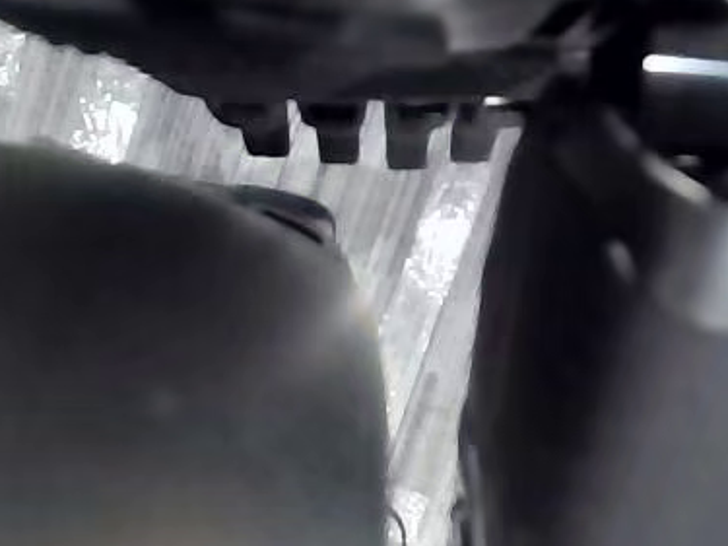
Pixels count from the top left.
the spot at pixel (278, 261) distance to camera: 0.06 meters
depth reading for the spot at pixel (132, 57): 0.06 meters
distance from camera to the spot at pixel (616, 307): 0.05 meters
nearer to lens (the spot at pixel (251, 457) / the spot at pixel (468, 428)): the spot at pixel (251, 457)
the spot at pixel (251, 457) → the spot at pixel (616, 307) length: 0.03 meters
